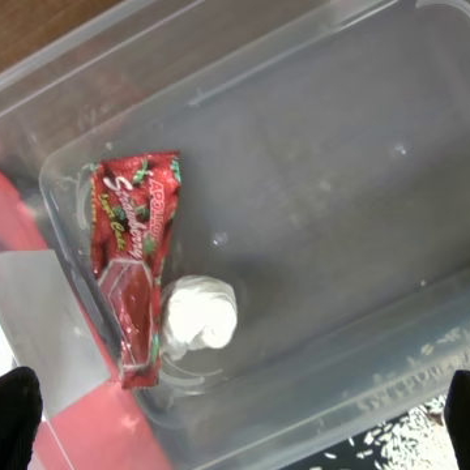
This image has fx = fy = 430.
To line up with the red wrapper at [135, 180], the gripper must shift left.
Along the tool axis, the red wrapper sits beyond the tool tip by 6.9 inches.
